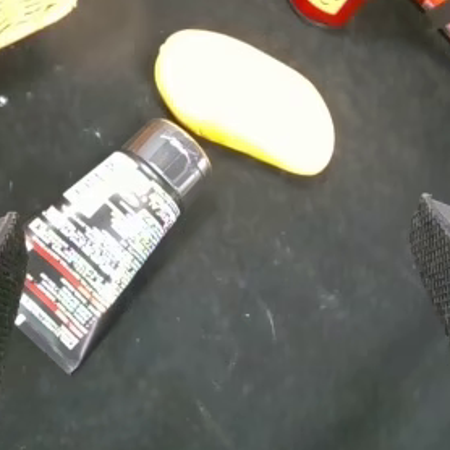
Question: What's the span of the tube along its longest direction? No need to be exact.
Answer: 0.13 m

Question: what depth is the tube at
No need to be exact.
Answer: 0.26 m

Question: How wide should I open the fingers to get around the tube? No need to be exact.
Answer: 0.05 m

